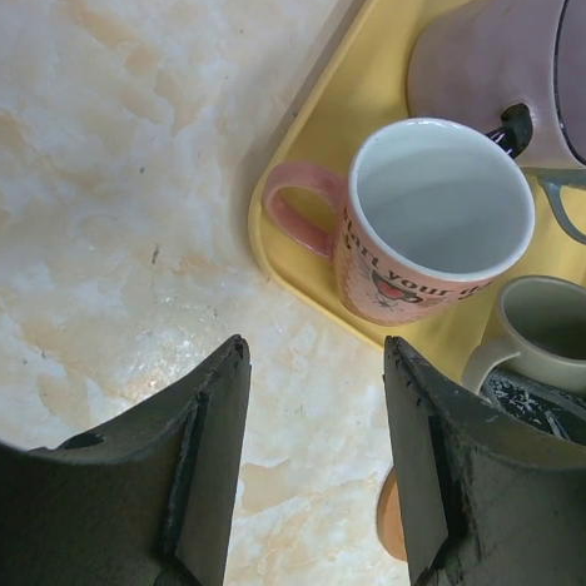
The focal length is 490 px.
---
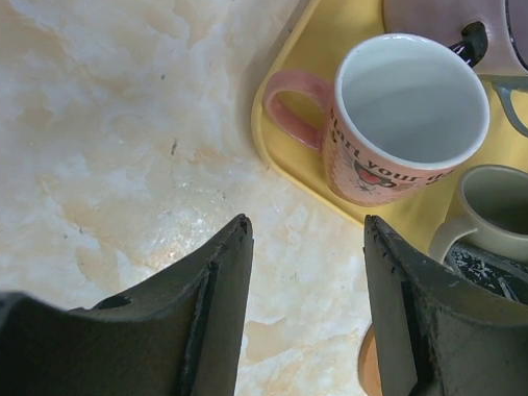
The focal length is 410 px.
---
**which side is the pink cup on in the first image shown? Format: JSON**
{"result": "right"}

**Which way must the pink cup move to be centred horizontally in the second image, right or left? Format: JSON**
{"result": "left"}

